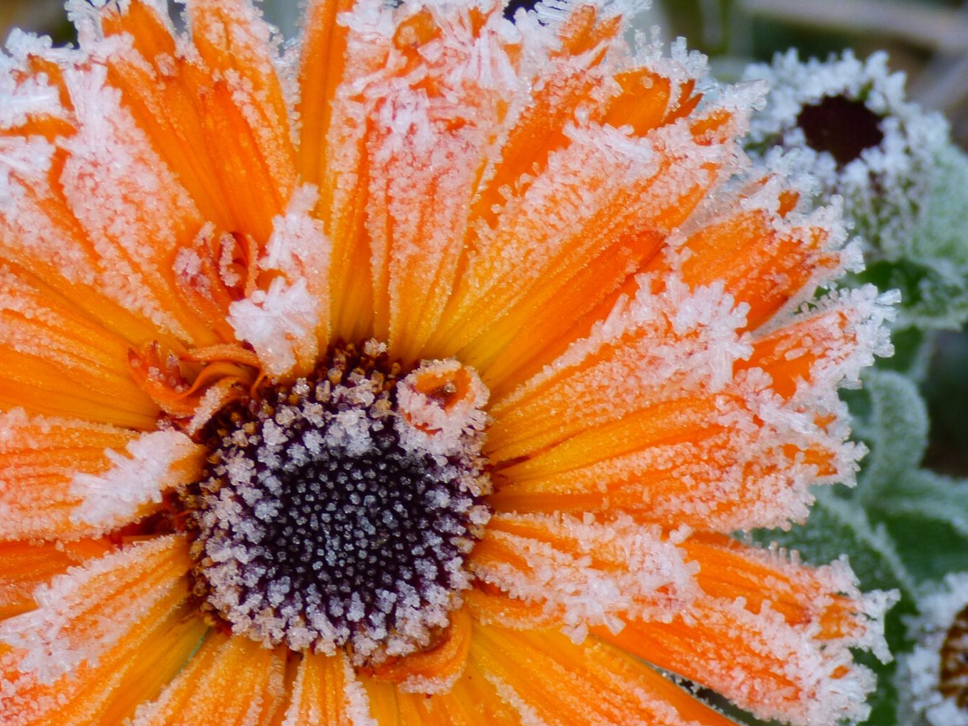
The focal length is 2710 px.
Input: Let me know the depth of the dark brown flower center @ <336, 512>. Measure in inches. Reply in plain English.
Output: In this image, the depth of the dark brown flower center @ <336, 512> is roughly 6.2 inches.
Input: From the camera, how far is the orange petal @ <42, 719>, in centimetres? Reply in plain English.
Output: Relative to the camera, the orange petal @ <42, 719> sits at a depth of 14.6 centimetres.
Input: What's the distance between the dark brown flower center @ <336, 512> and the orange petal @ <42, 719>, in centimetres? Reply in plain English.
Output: A straight line from the dark brown flower center @ <336, 512> to the orange petal @ <42, 719> would be 2.3 centimetres long.
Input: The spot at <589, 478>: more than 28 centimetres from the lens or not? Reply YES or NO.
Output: NO
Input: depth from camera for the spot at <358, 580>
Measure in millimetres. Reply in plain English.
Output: Along the camera's viewing axis, the spot at <358, 580> is 156 millimetres out.
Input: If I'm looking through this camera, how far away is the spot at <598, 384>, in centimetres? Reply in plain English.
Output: The estimated depth of the spot at <598, 384> from the camera is 14.6 centimetres.
